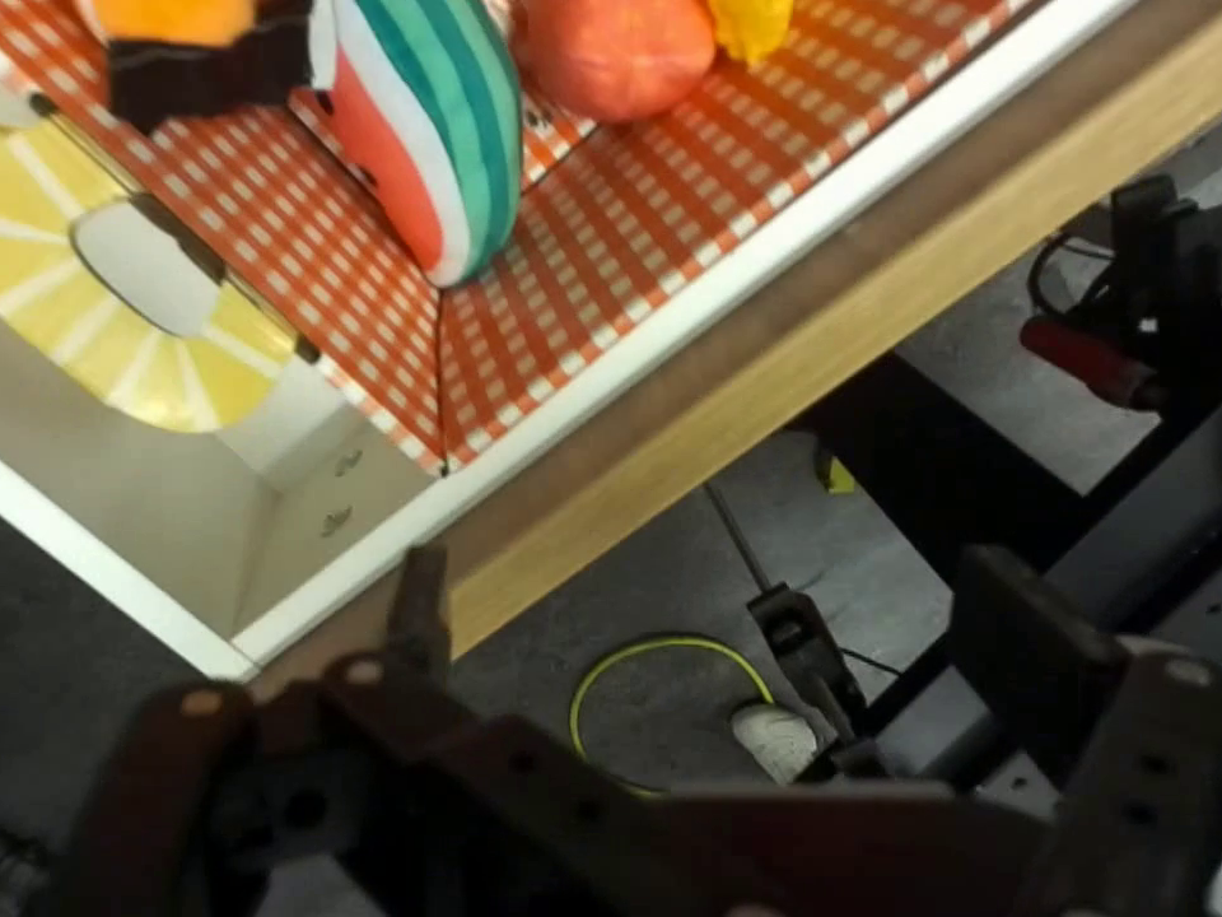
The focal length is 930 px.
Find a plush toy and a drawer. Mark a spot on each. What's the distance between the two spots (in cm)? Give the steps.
Plush toy: at (618, 52), depth ≈ 24.8 cm
Drawer: at (228, 530), depth ≈ 30.4 cm
Offset across the image ≈ 17.8 cm
Depth offset = 30.4 - 24.8 = 5.6 cm
Distance = √(offset across the image² + depth offset²) = √(17.8² + 5.6²) = 18.7 cm
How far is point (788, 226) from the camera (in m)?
0.23
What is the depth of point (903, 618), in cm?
131.5
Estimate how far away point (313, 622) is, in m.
0.27
